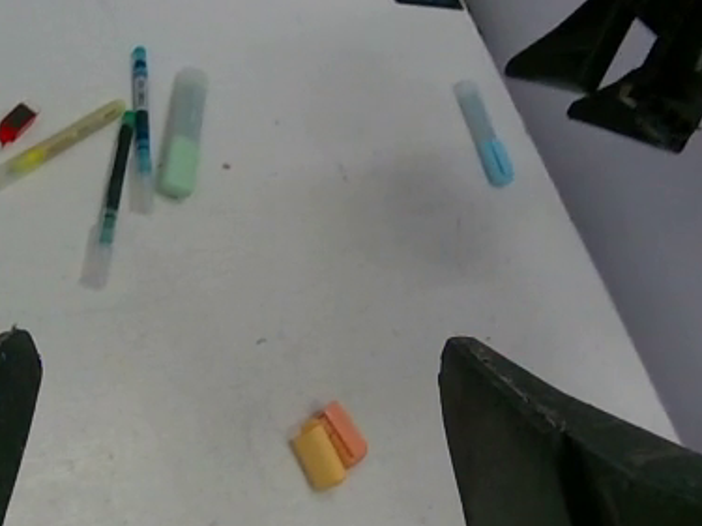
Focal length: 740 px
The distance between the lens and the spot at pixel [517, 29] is eighty-seven centimetres.
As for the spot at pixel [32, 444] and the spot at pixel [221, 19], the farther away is the spot at pixel [221, 19].
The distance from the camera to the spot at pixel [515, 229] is seventy-three centimetres.
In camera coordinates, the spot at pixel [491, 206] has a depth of seventy-three centimetres.
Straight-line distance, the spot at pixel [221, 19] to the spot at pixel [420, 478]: forty-one centimetres.
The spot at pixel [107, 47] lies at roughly fifty-four centimetres from the camera.
